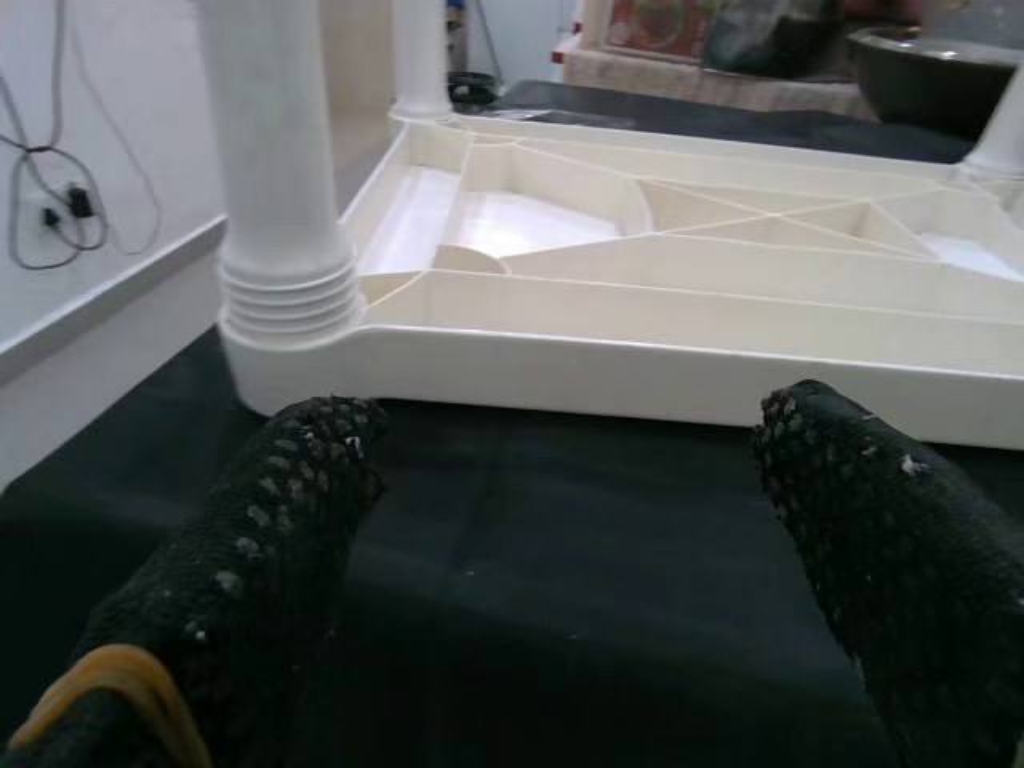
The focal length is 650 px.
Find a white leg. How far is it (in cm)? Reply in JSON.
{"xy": [413, 48], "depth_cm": 46.4}
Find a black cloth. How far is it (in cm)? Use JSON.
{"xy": [578, 591], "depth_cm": 17.8}
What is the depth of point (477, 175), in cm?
42.2
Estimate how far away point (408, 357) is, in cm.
22.5
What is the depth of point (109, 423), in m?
0.226
